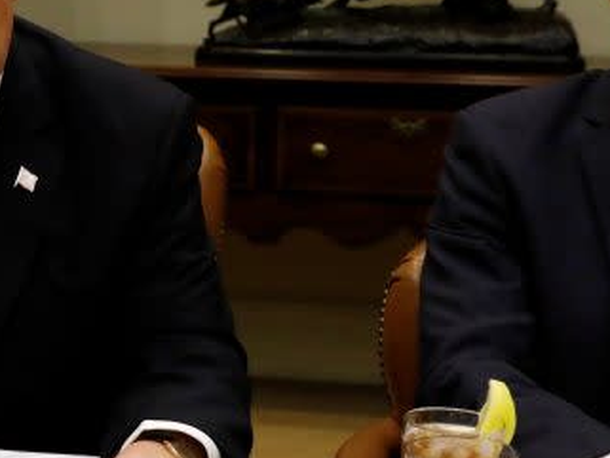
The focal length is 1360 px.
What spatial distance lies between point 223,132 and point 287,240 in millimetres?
761

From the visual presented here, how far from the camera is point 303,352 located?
4092 millimetres

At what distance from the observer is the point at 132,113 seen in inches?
67.2

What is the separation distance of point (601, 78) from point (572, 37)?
60.7 inches

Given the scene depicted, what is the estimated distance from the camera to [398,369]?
1.75 metres

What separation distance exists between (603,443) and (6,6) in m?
0.86

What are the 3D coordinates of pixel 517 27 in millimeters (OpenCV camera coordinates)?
(519, -491, 3288)

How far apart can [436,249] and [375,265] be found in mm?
2304

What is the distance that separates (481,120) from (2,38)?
0.61 m

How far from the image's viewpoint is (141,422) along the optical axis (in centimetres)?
144

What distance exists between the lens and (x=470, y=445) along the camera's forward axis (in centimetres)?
103

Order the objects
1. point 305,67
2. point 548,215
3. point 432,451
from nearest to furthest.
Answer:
point 432,451, point 548,215, point 305,67

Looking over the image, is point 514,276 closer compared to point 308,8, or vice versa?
point 514,276

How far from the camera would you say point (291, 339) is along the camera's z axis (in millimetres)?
4090

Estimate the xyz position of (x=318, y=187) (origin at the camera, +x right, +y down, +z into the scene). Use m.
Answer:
(0.03, -0.10, 3.32)

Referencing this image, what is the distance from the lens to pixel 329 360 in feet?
13.4

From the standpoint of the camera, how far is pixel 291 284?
4054 millimetres

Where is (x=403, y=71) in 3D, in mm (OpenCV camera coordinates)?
(236, -376, 3227)

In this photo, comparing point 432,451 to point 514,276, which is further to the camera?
point 514,276

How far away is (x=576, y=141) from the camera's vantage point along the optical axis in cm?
171

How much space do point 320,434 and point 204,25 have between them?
3.90ft

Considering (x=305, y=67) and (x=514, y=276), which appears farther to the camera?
(x=305, y=67)

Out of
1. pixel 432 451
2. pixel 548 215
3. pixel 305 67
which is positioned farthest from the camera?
pixel 305 67
